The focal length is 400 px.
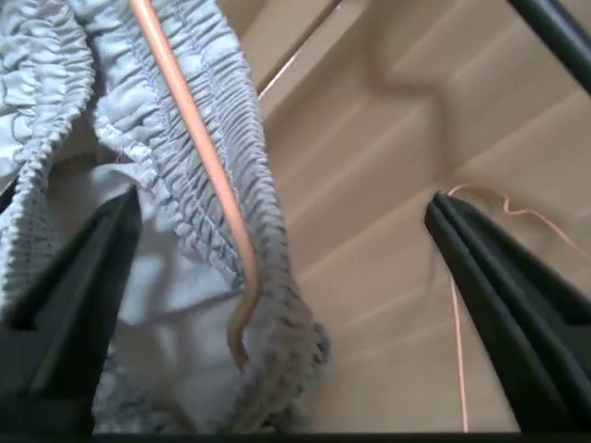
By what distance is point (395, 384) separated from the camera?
735 millimetres

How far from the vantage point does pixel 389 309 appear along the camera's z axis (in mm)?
680

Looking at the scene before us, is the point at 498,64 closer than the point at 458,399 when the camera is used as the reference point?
Yes

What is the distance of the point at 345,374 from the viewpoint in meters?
0.786

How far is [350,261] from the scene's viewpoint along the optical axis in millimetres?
681

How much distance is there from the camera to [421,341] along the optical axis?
0.675 m

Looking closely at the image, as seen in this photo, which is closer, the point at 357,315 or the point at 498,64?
the point at 498,64

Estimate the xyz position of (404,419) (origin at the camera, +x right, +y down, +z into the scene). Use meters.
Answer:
(0.200, 0.366, 0.756)

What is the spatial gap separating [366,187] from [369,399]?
423mm

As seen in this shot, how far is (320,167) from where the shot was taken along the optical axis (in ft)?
2.136

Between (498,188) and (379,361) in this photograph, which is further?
(379,361)

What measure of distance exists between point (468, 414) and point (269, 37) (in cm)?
67.3

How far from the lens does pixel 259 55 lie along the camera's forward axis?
1.944 feet

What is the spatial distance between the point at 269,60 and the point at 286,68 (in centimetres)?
3.1

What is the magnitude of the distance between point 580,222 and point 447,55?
256 millimetres

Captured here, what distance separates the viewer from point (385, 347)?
28.10 inches

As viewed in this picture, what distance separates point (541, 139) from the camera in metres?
0.483

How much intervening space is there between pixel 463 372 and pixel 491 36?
48.7 centimetres

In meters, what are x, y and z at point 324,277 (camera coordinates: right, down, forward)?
(0.050, 0.100, 0.720)

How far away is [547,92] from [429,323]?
364 millimetres

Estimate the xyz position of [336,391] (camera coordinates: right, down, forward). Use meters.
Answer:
(0.082, 0.345, 0.816)
